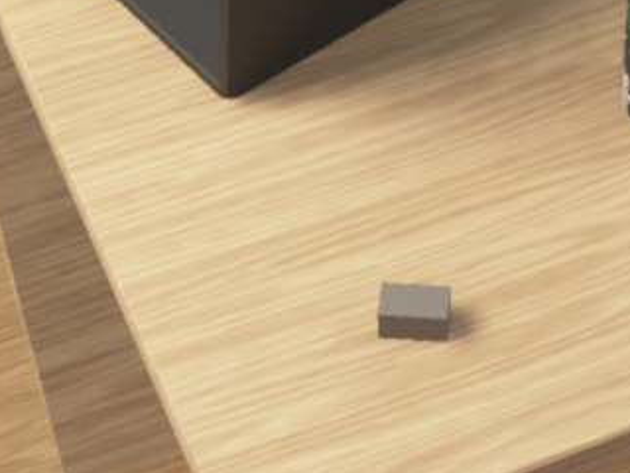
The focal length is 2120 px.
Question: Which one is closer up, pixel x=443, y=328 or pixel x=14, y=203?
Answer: pixel x=443, y=328

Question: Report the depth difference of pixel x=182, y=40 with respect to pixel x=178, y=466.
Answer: -0.91 m

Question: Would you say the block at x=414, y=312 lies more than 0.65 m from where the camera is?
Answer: yes

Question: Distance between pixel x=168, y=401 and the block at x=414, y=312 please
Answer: 0.14 m

